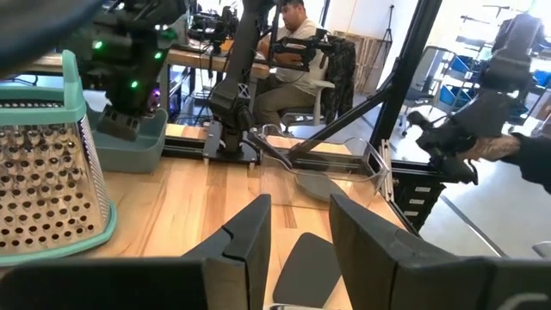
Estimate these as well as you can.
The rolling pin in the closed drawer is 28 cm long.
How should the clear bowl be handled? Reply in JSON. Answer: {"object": "clear bowl", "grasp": "pinch the rim", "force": "gentle", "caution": "keep it level and avoid knocking it against the frame"}
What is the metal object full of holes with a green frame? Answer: A box grater
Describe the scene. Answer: A gripper's dark jaws point over a light wooden work surface holding kitchen items and containers, with black robot arms and a metal frame nearby. In the background, a person sits in a chair in a bright room with more equipment. Another person's arm reaches in from the right.
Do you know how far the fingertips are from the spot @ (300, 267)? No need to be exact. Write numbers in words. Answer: Thirty-two centimetres
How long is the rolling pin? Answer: 28 cm
